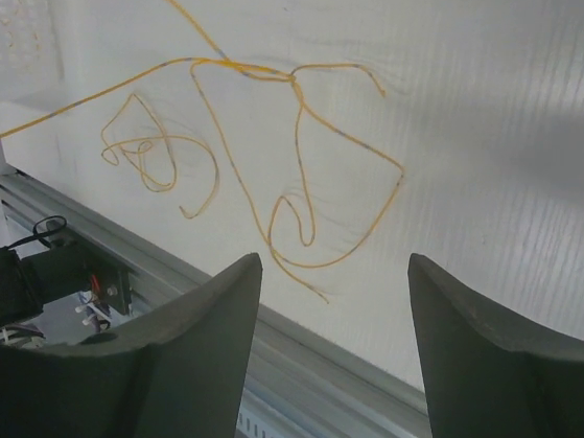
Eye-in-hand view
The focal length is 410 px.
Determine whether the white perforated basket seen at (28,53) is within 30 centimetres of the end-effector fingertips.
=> no
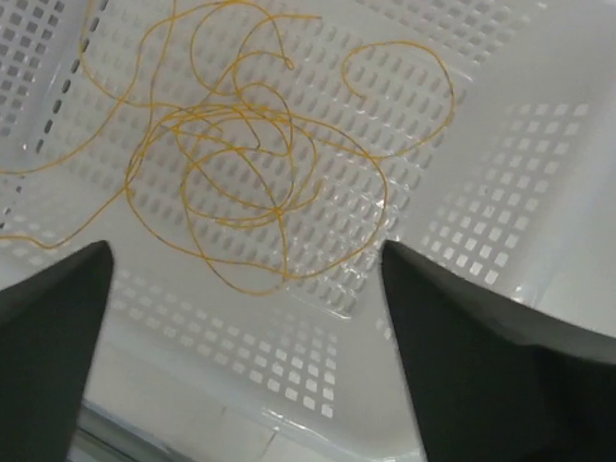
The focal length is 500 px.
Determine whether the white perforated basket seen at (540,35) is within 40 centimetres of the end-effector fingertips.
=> yes
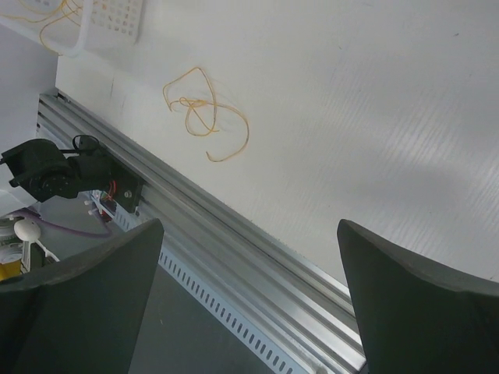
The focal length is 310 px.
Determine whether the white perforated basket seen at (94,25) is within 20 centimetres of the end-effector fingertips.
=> no
